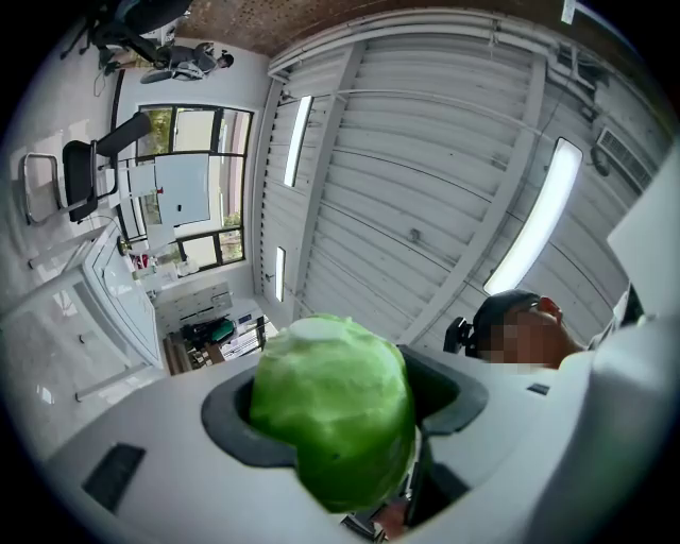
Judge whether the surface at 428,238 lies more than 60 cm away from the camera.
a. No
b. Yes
b.
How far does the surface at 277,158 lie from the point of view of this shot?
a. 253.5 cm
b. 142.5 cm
a.
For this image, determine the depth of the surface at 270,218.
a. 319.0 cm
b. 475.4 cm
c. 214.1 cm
a.
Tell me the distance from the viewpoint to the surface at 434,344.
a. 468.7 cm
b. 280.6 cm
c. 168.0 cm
c.
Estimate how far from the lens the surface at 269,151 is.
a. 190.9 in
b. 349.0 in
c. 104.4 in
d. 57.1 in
c.
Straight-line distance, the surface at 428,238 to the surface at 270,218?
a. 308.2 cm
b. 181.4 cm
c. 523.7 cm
a.
